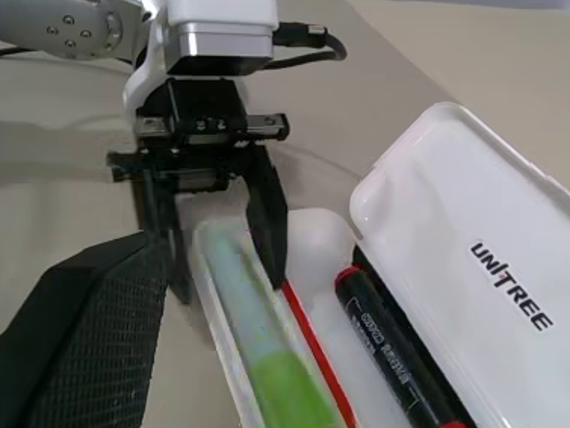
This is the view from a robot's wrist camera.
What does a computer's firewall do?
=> It monitors network traffic and blocks connections that aren't allowed.
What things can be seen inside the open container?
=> a black marker with red ends, a clear and green pen-like object, a thin red strip
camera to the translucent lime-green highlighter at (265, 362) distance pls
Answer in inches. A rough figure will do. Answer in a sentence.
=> The translucent lime-green highlighter at (265, 362) sits about 11 in away.
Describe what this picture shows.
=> A robot gripper reaches into an open white case holding a black marker and a clear and green object, on a pale grey surface.
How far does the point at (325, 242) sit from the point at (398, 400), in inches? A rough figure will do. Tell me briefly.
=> Around 4 in, point to point.
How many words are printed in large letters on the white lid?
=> One
